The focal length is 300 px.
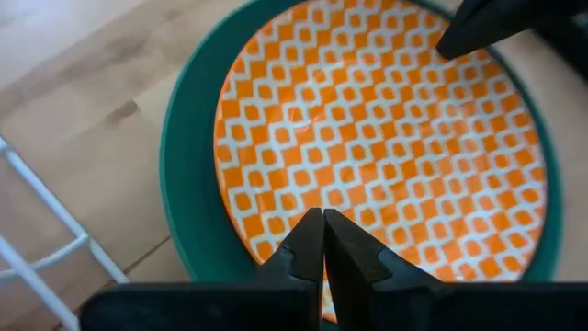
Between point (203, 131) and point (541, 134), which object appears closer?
point (203, 131)

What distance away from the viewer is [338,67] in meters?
0.208

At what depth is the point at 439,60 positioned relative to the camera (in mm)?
212

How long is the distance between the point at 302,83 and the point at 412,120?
3.31 inches

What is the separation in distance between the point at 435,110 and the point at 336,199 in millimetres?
101

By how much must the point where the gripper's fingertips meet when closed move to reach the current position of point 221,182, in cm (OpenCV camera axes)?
(-5.0, -1.2, 4.9)

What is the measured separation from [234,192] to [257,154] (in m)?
0.029

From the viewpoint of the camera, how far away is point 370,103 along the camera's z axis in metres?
0.210

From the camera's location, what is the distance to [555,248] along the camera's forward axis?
18.8 cm

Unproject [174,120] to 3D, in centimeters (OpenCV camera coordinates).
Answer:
(-6.6, -2.5, 15.9)

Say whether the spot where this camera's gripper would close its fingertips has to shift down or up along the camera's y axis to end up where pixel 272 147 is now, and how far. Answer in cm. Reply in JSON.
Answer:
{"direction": "up", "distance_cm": 3.2}

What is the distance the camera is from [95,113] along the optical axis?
18.9 centimetres

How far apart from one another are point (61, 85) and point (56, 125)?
0.027 meters

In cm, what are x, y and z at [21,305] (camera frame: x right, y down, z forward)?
(-14.6, 7.3, 15.7)

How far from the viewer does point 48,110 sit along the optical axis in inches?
7.23

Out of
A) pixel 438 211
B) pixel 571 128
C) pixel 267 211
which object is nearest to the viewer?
pixel 267 211

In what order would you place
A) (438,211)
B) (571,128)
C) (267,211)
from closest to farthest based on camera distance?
(267,211)
(438,211)
(571,128)

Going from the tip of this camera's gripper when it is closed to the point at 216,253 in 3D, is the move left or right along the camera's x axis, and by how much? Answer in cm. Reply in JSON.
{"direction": "left", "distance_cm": 5.1}

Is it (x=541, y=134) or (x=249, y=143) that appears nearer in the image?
(x=249, y=143)

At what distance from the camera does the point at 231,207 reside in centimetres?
15.7

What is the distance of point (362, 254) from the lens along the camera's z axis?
0.230 ft

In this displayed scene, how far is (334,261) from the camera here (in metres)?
0.085

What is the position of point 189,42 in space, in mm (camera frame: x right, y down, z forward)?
(-78, -91, 214)

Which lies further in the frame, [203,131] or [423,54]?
[423,54]

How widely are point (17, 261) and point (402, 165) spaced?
229 mm

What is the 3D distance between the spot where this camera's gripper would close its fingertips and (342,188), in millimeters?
84
